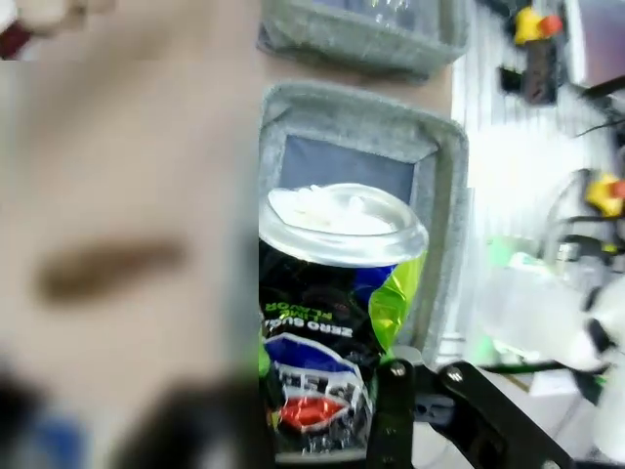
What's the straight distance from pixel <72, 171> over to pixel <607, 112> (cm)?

104.8 centimeters

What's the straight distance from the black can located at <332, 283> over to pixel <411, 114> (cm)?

29.6 centimeters

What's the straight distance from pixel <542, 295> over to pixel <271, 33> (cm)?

51.1 centimeters

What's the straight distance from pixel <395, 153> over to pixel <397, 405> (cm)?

34.9 centimeters

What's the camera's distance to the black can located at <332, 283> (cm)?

10.1 centimeters

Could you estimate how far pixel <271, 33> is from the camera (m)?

0.346 meters

